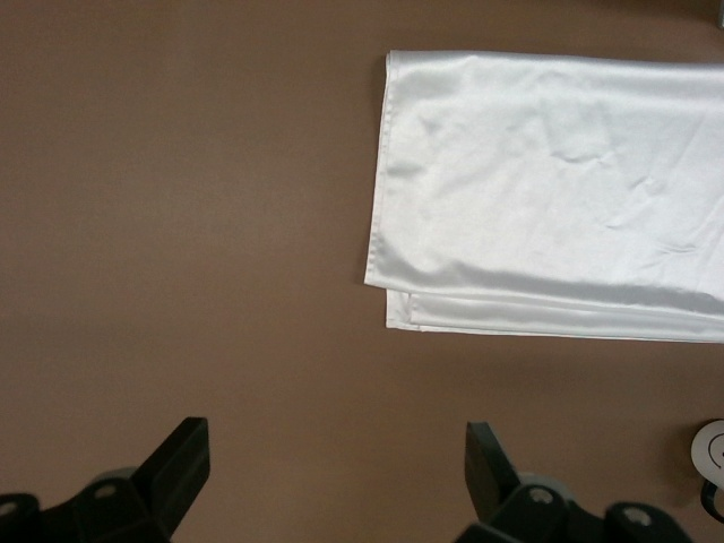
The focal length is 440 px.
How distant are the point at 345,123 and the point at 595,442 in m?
0.545

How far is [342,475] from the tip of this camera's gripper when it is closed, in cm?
48.6

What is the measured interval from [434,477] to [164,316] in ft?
1.411

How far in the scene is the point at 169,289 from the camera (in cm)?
59.1

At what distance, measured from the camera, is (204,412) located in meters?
0.600

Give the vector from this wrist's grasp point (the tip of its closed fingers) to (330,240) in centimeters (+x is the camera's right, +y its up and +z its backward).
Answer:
(-3.6, 11.0, -41.9)

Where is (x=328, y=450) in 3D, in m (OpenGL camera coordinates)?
(-0.050, -0.239, -0.599)

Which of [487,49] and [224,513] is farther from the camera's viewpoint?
[224,513]

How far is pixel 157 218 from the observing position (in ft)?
1.923

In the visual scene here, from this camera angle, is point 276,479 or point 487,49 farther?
point 276,479

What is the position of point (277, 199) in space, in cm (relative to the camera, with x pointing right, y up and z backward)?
(-11.6, 10.2, -58.2)

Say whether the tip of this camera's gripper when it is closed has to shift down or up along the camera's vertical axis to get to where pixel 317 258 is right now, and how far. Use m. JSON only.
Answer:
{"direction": "up", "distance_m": 0.086}

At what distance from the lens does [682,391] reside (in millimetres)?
585

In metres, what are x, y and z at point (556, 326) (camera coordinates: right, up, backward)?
(0.251, -0.066, -0.577)

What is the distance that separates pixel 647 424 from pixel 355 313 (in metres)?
0.423

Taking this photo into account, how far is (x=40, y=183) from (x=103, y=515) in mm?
646

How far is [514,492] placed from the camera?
111 millimetres

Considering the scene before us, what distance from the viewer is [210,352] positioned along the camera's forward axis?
0.595 m

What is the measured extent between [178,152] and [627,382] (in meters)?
0.677

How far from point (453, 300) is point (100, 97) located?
541mm

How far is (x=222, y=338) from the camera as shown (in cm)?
59.3

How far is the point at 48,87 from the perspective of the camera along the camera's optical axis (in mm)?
579

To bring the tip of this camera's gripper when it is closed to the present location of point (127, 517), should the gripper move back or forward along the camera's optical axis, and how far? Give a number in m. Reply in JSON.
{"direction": "back", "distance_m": 0.071}

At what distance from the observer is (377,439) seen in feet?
1.959
